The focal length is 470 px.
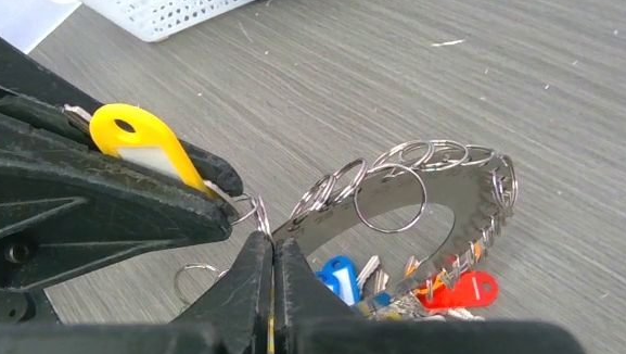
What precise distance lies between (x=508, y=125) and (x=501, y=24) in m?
0.09

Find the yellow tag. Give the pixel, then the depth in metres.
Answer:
(139, 136), 0.106 metres

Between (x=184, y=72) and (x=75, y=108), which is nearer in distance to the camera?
(x=75, y=108)

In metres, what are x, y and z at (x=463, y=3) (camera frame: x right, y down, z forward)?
(0.123, -0.142, 0.396)

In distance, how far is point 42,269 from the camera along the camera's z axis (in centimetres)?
13.8

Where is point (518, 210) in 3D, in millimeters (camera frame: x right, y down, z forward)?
(129, 21, 303)

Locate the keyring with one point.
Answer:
(424, 197)

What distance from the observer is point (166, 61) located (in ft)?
1.55

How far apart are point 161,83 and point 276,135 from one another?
152 mm

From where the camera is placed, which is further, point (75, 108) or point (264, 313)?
point (75, 108)

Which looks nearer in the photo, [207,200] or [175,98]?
[207,200]

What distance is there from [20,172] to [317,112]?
29.4cm

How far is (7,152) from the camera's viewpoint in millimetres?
103

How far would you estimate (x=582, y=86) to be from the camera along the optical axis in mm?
331

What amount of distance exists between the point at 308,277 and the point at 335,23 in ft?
1.19

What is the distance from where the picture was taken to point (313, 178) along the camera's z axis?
356mm

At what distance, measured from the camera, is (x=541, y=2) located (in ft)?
1.23

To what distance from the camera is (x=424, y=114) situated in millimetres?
356

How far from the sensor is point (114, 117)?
0.337 ft
